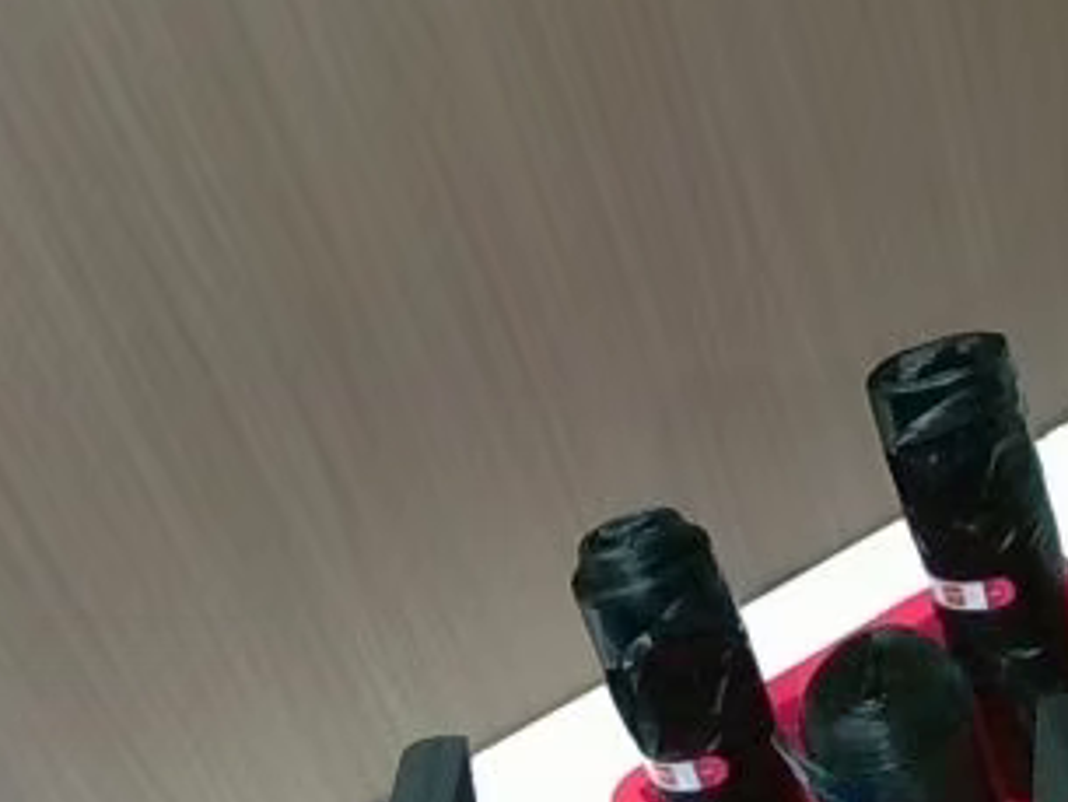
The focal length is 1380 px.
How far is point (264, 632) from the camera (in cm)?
55.1
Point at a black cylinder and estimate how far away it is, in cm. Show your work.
Pixel: (660, 607)
Edges: (648, 775), (772, 728)
Size in the image = sqrt((772 - 648)^2 + (775 - 728)^2) = 133 px
True size: about 3.9 cm
Depth = focal length * true size / size in the image = 1380 * 3.9 / 133 = 40.5 cm
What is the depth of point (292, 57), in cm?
51.7
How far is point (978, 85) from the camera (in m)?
0.657
